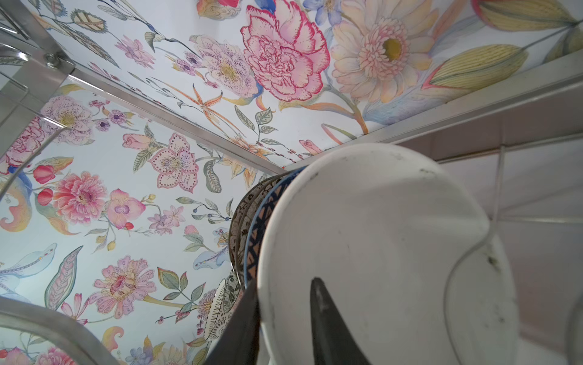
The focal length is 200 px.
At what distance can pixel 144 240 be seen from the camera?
1.962 feet

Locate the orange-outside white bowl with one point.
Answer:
(379, 237)

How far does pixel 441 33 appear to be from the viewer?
0.179 metres

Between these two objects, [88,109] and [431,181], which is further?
[88,109]

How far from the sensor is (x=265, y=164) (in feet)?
2.340

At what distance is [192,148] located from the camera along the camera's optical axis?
66.5 centimetres

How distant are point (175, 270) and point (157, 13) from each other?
60.5 cm

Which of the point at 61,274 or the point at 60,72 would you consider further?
the point at 61,274

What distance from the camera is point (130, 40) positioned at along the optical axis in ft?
1.249

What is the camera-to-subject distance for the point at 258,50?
0.937ft

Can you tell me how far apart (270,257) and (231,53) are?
31.5 centimetres

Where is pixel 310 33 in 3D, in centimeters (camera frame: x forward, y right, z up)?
(23.3, 3.0, 15.0)

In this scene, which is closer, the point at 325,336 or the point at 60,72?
the point at 325,336

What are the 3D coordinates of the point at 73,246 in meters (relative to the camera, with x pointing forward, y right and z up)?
(0.540, -0.561, -0.178)

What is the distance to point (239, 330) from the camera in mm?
64

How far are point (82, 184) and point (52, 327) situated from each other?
1.755ft

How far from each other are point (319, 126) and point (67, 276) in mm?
729

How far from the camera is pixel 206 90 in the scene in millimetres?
442
